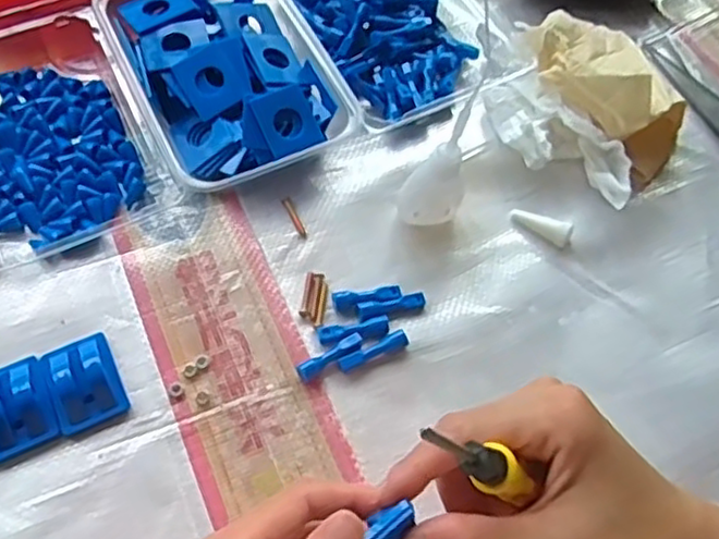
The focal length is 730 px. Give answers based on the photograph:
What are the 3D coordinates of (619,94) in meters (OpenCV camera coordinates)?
(0.146, -0.100, 0.425)

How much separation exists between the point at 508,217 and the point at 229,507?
0.224 m

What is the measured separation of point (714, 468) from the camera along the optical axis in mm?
385

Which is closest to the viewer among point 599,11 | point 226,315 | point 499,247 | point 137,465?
point 137,465

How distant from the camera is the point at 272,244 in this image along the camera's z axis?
413 mm

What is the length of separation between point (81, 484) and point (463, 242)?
0.240 m

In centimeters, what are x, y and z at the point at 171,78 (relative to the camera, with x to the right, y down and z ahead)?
(-11.2, -11.3, 42.2)

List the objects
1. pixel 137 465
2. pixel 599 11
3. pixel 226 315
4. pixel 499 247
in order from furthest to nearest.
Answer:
pixel 599 11 > pixel 499 247 > pixel 226 315 > pixel 137 465

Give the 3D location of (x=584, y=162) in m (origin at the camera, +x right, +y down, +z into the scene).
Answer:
(0.132, -0.064, 0.447)

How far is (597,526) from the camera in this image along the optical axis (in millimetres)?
296

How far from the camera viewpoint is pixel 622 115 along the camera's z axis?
0.430m

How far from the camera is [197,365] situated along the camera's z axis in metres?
0.375

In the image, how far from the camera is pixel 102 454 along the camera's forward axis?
35.2cm

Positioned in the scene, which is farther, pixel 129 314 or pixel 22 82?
pixel 22 82

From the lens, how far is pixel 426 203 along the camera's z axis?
407 mm

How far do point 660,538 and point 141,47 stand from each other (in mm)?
364

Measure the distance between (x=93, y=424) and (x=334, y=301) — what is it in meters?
0.138

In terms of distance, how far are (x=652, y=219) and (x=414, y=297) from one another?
0.505ft

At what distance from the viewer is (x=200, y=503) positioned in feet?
1.145

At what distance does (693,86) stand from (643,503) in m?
0.302

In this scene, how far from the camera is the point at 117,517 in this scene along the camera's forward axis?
340 mm

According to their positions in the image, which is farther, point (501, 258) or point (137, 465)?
point (501, 258)

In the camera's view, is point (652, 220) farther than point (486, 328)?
Yes
